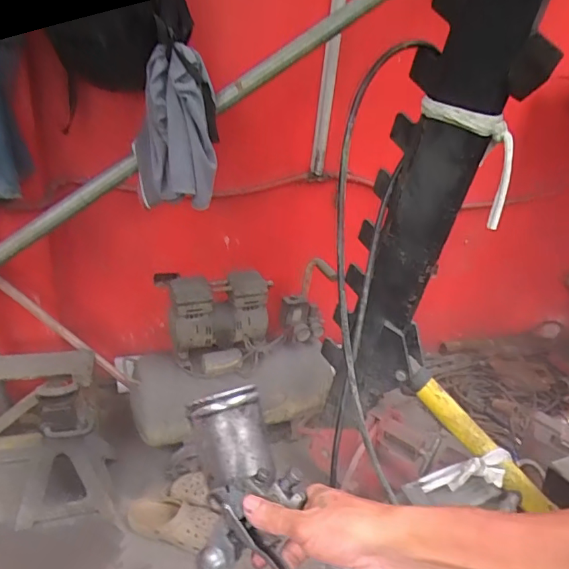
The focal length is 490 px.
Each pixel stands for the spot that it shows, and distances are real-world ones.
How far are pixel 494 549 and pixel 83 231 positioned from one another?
1.329 metres

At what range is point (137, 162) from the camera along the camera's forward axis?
1.098m

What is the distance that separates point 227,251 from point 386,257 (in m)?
0.663

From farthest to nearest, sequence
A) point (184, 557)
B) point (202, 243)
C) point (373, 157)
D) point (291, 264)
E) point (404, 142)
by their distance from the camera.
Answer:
point (291, 264), point (202, 243), point (373, 157), point (184, 557), point (404, 142)

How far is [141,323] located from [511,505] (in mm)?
1185

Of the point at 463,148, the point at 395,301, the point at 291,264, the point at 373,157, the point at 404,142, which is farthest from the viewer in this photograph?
the point at 291,264

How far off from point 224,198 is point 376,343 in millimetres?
631

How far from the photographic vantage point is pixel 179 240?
1.502m

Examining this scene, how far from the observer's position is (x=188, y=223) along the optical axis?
146.0 cm

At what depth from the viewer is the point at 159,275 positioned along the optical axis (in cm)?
154.0

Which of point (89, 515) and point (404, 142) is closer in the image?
point (404, 142)

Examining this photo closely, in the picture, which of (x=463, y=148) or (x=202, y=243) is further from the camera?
(x=202, y=243)

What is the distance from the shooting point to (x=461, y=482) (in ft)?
3.517

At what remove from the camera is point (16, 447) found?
53.60 inches

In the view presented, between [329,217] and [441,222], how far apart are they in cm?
66.4

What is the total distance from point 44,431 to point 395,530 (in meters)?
1.068

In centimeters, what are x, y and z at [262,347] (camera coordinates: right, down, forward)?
(-6.4, 18.5, 144.3)

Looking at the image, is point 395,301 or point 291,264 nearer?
point 395,301

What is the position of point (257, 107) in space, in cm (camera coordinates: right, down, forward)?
(-6.9, -44.8, 123.6)

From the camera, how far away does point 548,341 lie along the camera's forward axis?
2218mm

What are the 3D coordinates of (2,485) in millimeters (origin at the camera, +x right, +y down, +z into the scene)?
(-738, 525, 1281)

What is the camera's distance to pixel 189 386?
4.436 ft

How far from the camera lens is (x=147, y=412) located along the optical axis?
1.346 metres
